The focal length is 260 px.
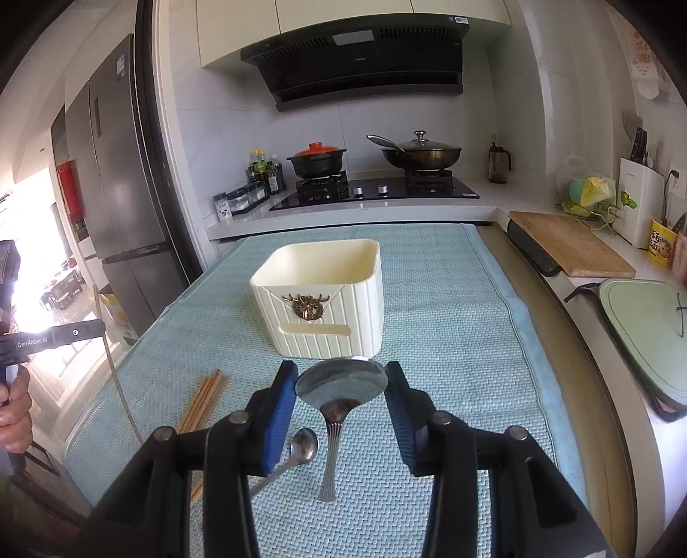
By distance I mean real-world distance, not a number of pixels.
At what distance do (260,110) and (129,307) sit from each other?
1.406 meters

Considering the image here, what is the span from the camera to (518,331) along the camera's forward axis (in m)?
0.340

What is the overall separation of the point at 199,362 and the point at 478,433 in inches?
17.24

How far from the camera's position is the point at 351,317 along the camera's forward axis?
31.3 cm

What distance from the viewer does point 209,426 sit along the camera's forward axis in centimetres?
28.8

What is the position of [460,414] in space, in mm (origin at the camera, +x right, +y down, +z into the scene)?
(139, 136, 260)

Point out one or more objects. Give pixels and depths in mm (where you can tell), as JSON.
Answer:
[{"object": "cream holder", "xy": [320, 295], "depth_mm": 302}, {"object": "smaller spoon", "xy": [300, 447], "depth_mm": 240}, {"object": "large spoon", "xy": [341, 381], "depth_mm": 100}, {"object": "cutting board", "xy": [571, 247]}, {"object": "red-lidded pot", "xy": [317, 161], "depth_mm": 925}, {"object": "covered pan", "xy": [423, 156], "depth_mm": 787}]

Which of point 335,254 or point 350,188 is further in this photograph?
point 350,188

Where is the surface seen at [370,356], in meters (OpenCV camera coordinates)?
(0.043, 0.081, 0.355)

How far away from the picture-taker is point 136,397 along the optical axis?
1.087 feet

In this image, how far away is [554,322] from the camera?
0.336m

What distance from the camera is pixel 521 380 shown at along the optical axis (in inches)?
10.69

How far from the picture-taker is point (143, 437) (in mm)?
266

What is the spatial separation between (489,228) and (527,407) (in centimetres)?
60.7

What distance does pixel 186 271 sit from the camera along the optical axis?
3.177ft

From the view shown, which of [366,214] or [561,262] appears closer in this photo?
[561,262]

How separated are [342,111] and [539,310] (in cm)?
120.4

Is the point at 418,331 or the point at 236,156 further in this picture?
the point at 236,156
